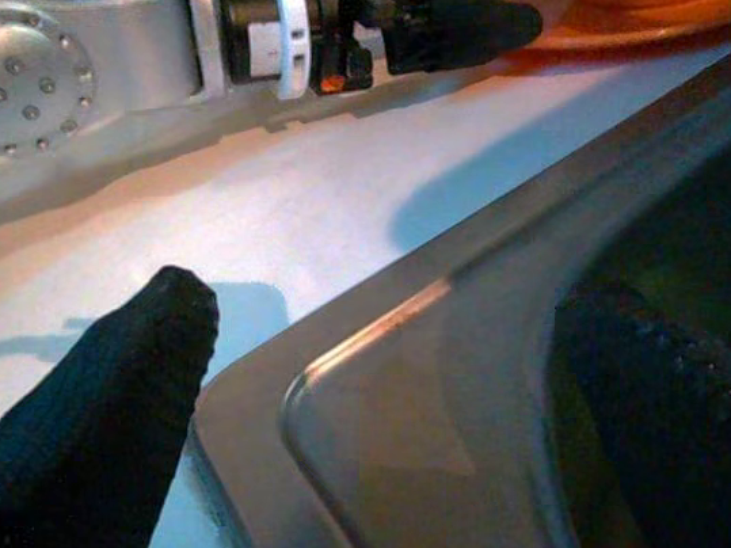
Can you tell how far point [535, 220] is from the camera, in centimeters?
17.1 cm.
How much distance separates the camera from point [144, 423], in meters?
0.073 m.
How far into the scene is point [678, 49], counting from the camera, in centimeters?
24.1 cm.
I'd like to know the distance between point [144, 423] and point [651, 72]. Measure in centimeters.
24.5 cm.
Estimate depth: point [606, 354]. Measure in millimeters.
88 mm.
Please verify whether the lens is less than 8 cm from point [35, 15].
No.
